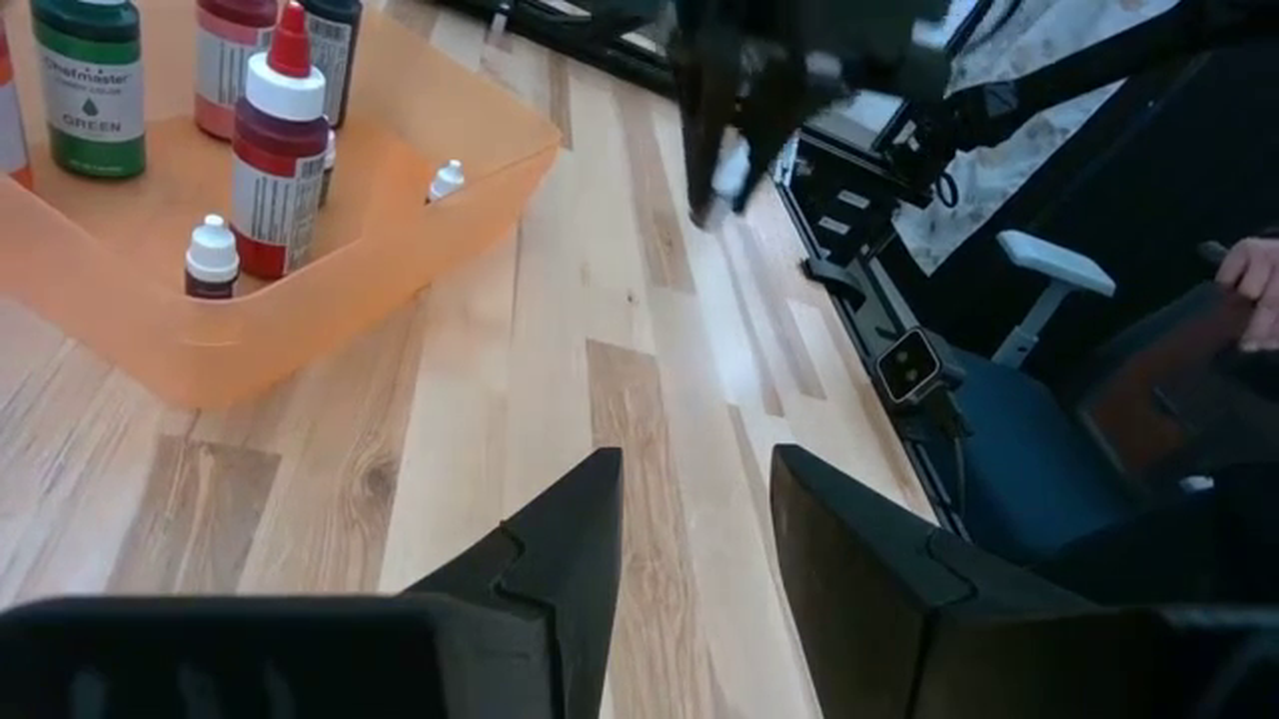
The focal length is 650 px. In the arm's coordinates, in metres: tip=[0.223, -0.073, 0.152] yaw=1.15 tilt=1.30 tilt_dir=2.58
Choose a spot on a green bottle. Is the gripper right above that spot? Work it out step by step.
Green bottle: pixel (82, 80)
Where the gripper would land: below the picture
Offset right in the picture ≈ -0.228 m
Offset up in the picture ≈ 0.213 m
Picture right, in the arm's axes = (cos(yaw), sin(yaw)) = (cos(1.15), sin(1.15)) = (0.408, 0.913)
Picture up, in the arm's axes = (-sin(yaw), cos(yaw)) = (-0.913, 0.408)
Move = offset right · picture right + offset up · picture up = -0.228 · (0.408, 0.913) + 0.213 · (-0.913, 0.408) = (-0.287, -0.121) m
Target = tip + move = (0.223, -0.073) + (-0.287, -0.121) = (-0.064, -0.194) m
Length of the move = √((-0.287)² + (-0.121)²) = 0.311 m
Lined up (within 0.02 m)? 0.311 ≥ 0.02, so no
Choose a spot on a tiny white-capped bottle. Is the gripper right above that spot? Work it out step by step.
Tiny white-capped bottle: pixel (210, 258)
Where the gripper would land: below the picture
Offset right in the picture ≈ -0.147 m
Offset up in the picture ≈ 0.152 m
Picture right, in the arm's axes = (cos(yaw), sin(yaw)) = (cos(1.15), sin(1.15)) = (0.408, 0.913)
Picture up, in the arm's axes = (-sin(yaw), cos(yaw)) = (-0.913, 0.408)
Move = offset right · picture right + offset up · picture up = -0.147 · (0.408, 0.913) + 0.152 · (-0.913, 0.408) = (-0.199, -0.072) m
Target = tip + move = (0.223, -0.073) + (-0.199, -0.072) = (0.024, -0.145) m
Length of the move = √((-0.199)² + (-0.072)²) = 0.212 m
Lined up (within 0.02 m)? 0.212 ≥ 0.02, so no
